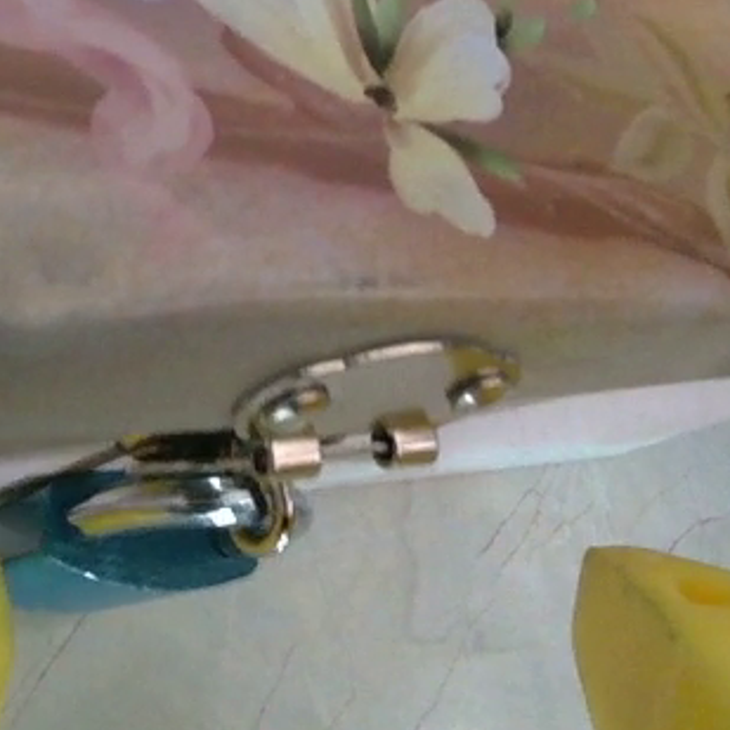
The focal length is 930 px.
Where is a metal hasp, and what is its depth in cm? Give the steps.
Position in the image: (379, 400)
Edges: (234, 422), (509, 391)
Size in pixels = √((509 − 234)² + (422 − 391)²) = 277 px
Real size ≈ 2.0 cm
Distance from the camera = focal length × real size / size in pixels = 930 × 2.0 / 277 = 6.7 cm
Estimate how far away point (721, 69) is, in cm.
8.9
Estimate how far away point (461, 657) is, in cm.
14.6
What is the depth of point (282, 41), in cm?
6.2
